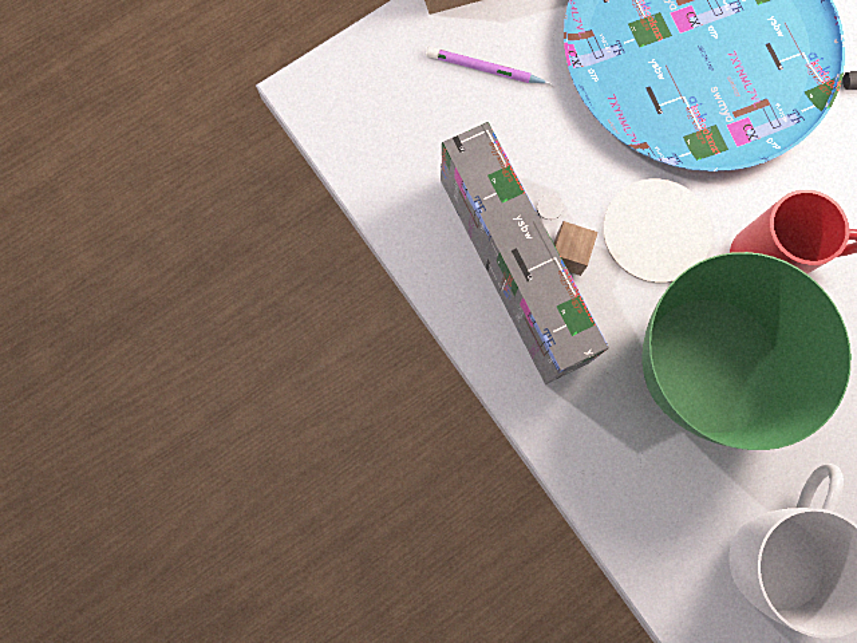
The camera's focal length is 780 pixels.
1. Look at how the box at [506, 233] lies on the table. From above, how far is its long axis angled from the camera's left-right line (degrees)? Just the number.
64
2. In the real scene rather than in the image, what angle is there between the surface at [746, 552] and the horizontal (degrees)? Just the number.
87
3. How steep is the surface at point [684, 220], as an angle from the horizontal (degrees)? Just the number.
0
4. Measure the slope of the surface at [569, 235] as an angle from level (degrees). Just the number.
0
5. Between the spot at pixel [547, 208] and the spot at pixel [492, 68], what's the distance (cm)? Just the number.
15
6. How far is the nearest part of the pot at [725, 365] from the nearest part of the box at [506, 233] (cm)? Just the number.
3
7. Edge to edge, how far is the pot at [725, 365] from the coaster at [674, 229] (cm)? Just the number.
2
